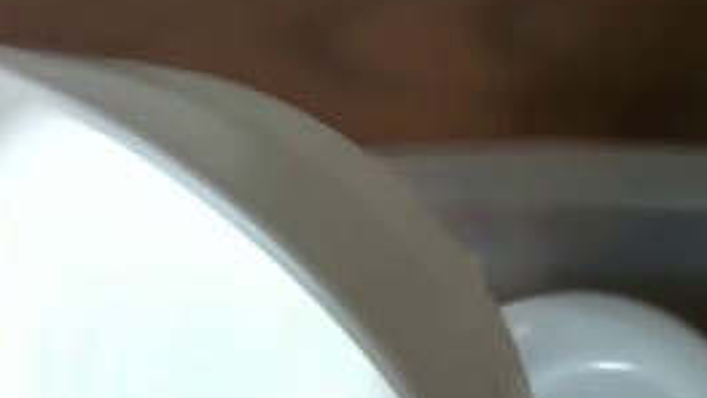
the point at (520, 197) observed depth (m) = 0.318
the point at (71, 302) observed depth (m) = 0.144
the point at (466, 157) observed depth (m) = 0.335
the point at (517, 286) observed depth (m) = 0.307
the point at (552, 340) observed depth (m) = 0.247
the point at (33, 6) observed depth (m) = 0.490
